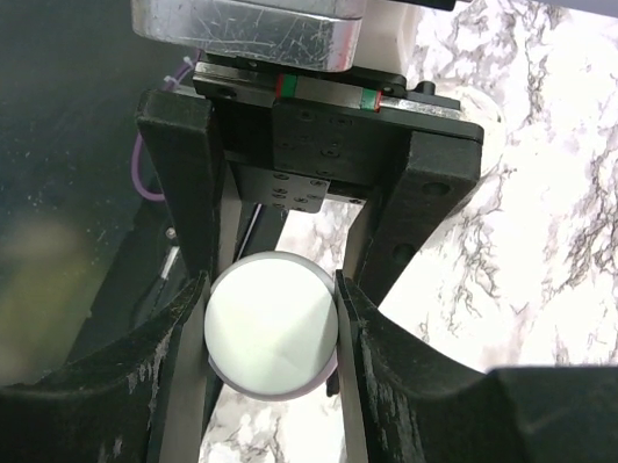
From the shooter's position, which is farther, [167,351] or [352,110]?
[352,110]

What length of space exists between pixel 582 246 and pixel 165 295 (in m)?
0.43

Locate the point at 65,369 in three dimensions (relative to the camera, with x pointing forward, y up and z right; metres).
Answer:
(0.080, -0.025, -0.044)

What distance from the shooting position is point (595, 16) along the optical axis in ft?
1.88

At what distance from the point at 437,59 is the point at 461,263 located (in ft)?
0.85

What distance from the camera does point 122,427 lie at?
0.07 metres

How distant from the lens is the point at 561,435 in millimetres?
32

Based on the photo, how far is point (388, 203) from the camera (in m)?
0.14

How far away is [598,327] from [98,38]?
67.1cm

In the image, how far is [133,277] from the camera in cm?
47.4

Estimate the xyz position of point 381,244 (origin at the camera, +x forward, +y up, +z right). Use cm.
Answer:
(15.5, -0.4, 2.4)

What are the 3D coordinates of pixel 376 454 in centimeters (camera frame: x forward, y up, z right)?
(8.0, -3.9, 1.2)

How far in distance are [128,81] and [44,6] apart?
193 millimetres

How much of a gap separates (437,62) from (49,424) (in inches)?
23.08

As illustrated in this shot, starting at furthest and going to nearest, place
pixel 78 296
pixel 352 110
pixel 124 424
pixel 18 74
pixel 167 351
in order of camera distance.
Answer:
pixel 18 74
pixel 78 296
pixel 352 110
pixel 167 351
pixel 124 424

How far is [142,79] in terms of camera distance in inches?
22.03

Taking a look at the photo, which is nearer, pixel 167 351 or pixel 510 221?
pixel 167 351

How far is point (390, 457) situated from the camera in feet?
0.22

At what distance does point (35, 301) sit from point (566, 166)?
1.934 ft

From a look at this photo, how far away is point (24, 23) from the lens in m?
0.60

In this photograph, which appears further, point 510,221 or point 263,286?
point 510,221

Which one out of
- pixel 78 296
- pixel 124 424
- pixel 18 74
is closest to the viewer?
pixel 124 424

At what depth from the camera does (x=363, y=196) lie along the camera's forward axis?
7.99 inches
